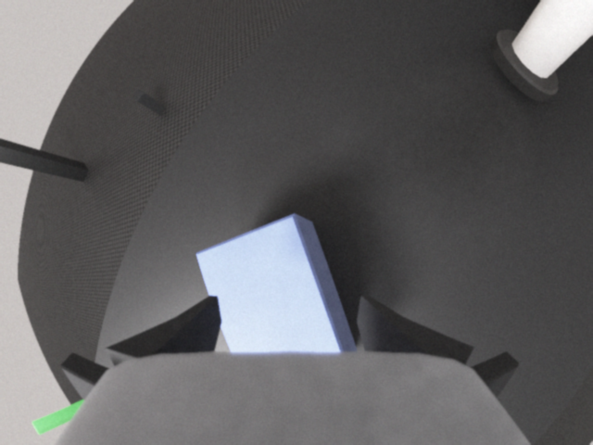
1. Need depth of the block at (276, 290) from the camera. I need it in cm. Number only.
10.9
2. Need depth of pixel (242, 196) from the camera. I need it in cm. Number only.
18.0
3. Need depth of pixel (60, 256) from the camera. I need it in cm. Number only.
149.1
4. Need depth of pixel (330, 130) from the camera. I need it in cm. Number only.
16.8
